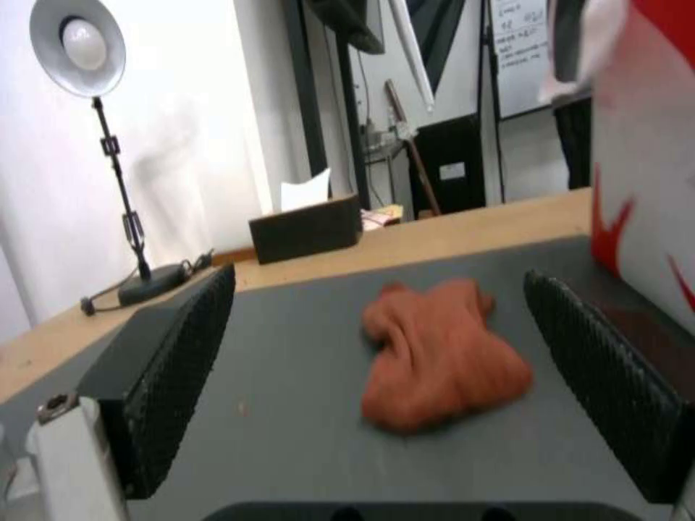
Q1. What's the as-the-crow-flies distance from pixel (441, 460) to pixel (632, 227) (m)?
A1. 0.237 m.

Q2. pixel (653, 383) vs pixel (441, 460), which is further away
A2. Pixel (441, 460).

Q3. Am I right that pixel (632, 227) is closer to the camera than pixel (448, 239), or not?
A3. Yes.

Q4. Straight-line distance, pixel (448, 239) to pixel (196, 99) (m)?
A4. 0.662 m.

